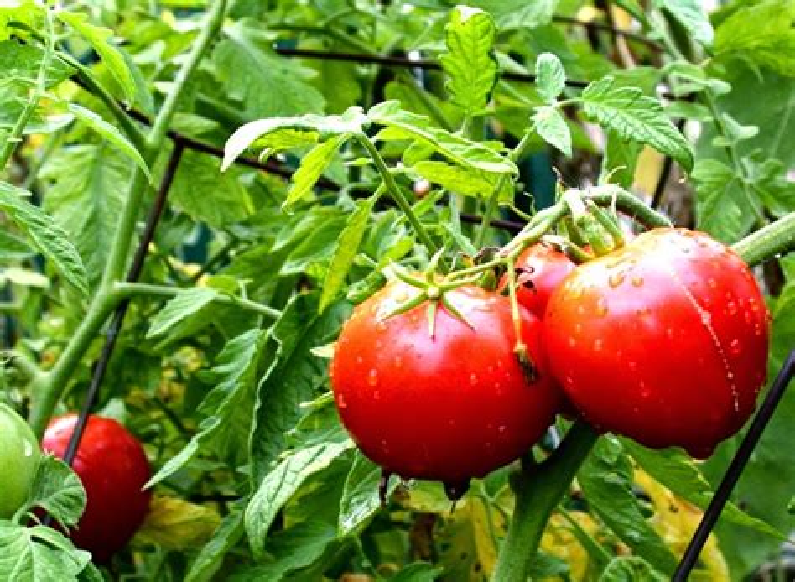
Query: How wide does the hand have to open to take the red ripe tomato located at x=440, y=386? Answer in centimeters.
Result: My estimate is 7.1 centimeters.
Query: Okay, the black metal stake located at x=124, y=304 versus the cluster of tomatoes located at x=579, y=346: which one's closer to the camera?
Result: Looks like the cluster of tomatoes.
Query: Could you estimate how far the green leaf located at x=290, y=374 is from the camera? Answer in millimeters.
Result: 855 millimeters from the camera.
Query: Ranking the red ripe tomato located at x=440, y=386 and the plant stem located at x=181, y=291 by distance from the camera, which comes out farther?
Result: That's the plant stem.
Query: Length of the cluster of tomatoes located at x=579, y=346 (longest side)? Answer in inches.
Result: About 5.3 inches, I think.
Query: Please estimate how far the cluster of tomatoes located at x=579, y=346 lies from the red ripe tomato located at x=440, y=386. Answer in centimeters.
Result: Roughly 4.6 centimeters in a straight line.
